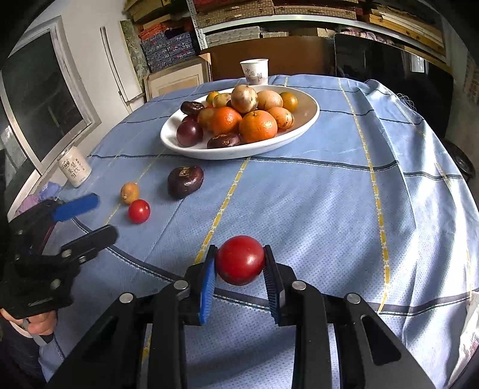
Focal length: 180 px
the tomato est. width (mm): 32
the cloth or the tomato farther away: cloth
